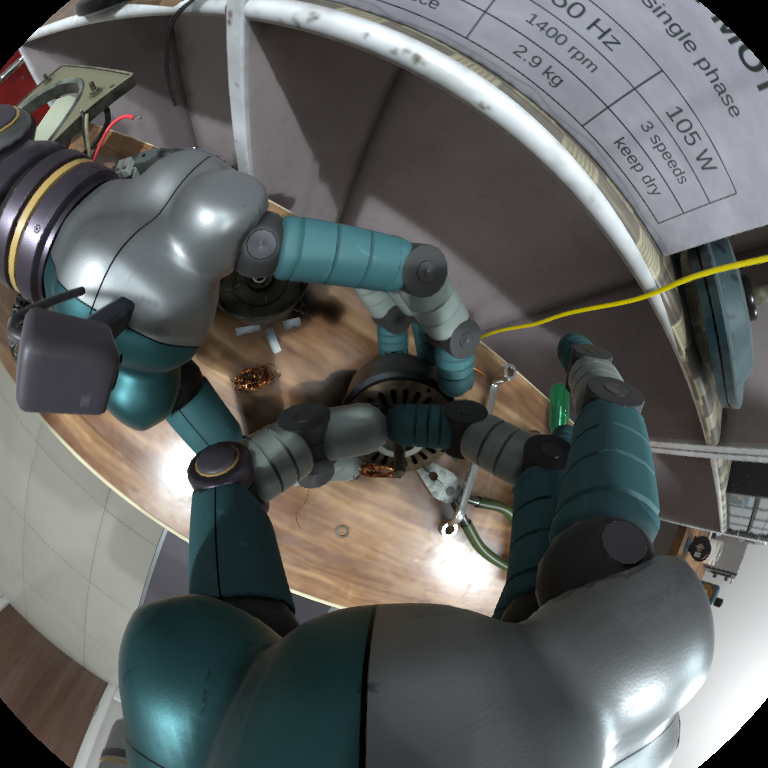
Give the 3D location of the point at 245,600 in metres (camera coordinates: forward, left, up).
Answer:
(0.066, 0.041, -0.064)

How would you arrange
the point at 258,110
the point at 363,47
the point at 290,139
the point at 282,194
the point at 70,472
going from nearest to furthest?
the point at 363,47
the point at 258,110
the point at 290,139
the point at 282,194
the point at 70,472

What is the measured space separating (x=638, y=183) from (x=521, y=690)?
227 millimetres

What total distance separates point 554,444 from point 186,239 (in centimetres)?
18.1

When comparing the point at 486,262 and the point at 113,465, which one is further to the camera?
the point at 486,262

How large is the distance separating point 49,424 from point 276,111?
402 mm

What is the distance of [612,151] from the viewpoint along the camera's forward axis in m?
0.099

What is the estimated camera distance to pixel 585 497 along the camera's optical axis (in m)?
0.058

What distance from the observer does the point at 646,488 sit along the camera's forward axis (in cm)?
5.2

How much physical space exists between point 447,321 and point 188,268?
0.433 ft

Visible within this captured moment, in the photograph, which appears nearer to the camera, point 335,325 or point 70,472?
point 335,325

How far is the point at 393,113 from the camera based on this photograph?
0.397 m

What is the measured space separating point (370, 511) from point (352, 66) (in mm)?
514

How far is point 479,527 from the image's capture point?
0.314 metres

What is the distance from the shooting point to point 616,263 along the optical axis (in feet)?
1.433

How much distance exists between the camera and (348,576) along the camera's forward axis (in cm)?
26.5

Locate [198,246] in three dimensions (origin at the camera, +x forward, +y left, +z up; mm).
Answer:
(87, 68, 50)

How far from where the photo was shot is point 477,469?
0.293m

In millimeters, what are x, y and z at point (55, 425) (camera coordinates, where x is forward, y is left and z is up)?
(175, 347, -44)

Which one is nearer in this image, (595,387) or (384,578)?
(595,387)

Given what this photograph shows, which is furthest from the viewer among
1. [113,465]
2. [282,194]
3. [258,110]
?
[282,194]

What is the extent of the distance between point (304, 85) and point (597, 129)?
0.903ft

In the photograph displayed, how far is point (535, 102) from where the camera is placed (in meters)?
0.100
